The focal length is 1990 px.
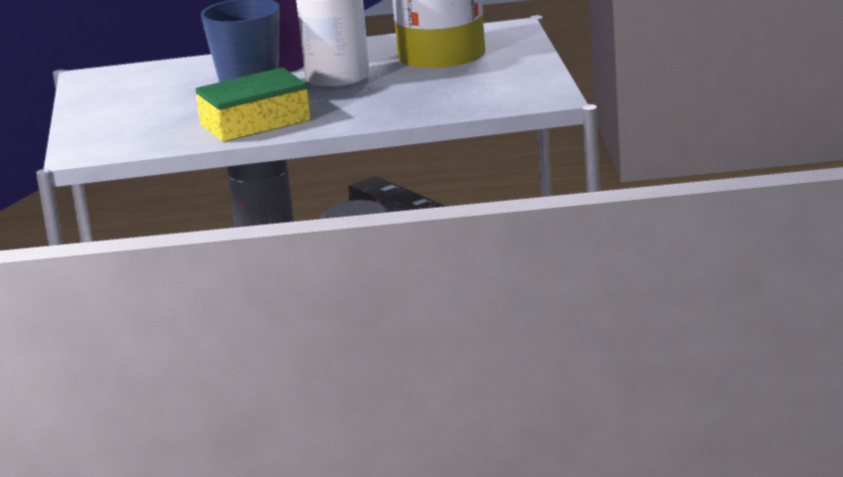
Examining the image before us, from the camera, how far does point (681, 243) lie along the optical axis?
133.1cm

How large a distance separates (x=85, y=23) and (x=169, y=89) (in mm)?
3485

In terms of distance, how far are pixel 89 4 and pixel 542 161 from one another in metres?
3.424

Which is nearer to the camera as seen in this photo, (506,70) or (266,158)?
(266,158)

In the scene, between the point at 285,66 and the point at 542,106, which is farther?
the point at 285,66

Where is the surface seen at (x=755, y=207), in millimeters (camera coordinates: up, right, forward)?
(21, 222, 1324)

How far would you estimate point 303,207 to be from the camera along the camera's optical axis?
16.481 ft

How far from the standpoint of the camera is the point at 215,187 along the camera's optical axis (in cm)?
519.8

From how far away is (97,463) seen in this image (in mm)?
1370

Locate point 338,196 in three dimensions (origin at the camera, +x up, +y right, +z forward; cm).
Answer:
(10.8, -21.2, 507.1)

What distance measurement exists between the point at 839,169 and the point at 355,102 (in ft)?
2.125

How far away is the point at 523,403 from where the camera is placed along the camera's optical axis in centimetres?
137.2

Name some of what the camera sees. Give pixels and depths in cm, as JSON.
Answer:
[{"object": "sponge", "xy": [252, 104], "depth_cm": 180.8}]

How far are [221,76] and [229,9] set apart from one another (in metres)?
0.071

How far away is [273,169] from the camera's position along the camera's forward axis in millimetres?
2032

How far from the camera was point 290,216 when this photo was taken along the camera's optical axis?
2.068 m

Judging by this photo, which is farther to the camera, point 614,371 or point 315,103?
point 315,103

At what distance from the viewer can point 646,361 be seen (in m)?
1.365
